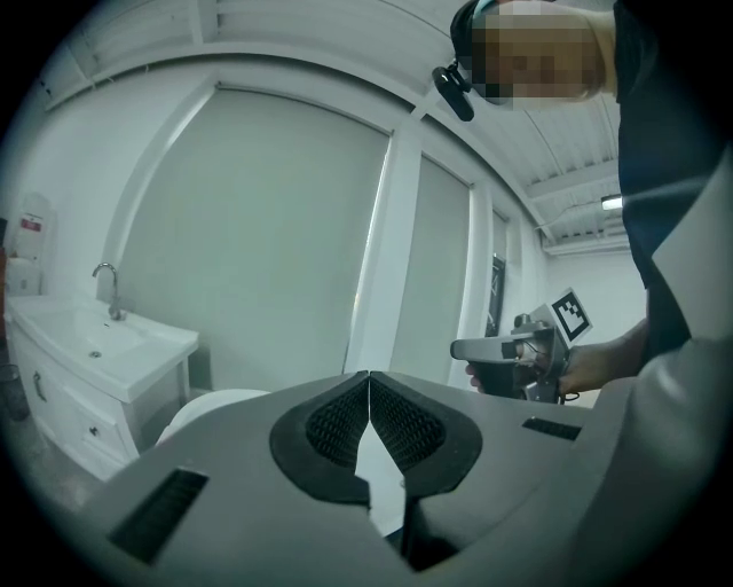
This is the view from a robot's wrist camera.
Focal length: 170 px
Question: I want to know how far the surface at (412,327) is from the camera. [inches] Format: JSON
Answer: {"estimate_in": 50.6}

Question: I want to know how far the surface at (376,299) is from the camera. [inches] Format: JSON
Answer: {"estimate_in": 38.7}

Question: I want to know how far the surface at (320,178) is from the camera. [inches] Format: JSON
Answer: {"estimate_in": 39.9}

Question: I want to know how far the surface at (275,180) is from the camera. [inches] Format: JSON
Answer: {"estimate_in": 35.1}

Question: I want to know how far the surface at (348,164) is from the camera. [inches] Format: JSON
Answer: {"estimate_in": 43.2}

